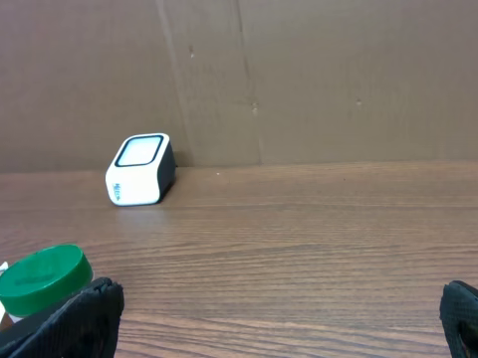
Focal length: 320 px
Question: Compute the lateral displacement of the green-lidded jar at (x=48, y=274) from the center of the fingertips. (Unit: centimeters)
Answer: left 20.5

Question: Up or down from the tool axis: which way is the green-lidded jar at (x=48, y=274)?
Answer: down

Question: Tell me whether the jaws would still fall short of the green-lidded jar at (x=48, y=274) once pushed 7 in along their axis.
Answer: no

